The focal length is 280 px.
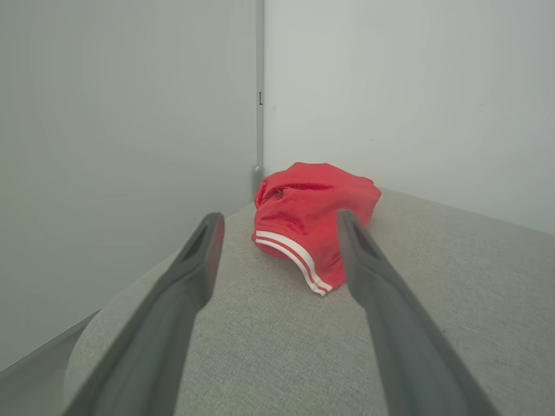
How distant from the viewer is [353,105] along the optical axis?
69.5cm

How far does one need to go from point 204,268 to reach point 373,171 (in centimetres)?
71.0

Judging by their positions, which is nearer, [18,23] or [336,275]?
[336,275]

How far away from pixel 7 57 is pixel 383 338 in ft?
1.785

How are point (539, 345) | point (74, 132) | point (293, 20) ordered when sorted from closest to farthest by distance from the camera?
point (539, 345) < point (74, 132) < point (293, 20)

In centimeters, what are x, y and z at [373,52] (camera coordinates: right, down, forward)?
(21.9, -35.7, 62.3)

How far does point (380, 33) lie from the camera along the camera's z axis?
59.9 centimetres

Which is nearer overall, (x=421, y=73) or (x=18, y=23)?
(x=18, y=23)

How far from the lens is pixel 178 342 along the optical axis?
70mm

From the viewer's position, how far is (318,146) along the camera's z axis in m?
0.796

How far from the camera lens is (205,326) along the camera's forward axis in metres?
0.277

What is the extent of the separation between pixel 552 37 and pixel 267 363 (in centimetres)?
69.3

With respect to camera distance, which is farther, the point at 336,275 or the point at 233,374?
the point at 336,275

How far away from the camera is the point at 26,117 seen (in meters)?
0.409

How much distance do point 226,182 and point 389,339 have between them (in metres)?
0.786

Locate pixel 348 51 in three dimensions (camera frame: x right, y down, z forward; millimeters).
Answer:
(170, -375, 652)

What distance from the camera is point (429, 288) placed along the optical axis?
29.4cm

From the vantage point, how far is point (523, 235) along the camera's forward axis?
38.7cm

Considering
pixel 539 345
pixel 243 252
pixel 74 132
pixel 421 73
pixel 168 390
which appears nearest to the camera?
pixel 168 390

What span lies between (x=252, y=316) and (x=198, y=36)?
592mm

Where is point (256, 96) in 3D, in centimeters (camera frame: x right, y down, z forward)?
(-6.1, -32.4, 81.0)

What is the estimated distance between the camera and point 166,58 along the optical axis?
21.94 inches

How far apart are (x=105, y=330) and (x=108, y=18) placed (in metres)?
0.481
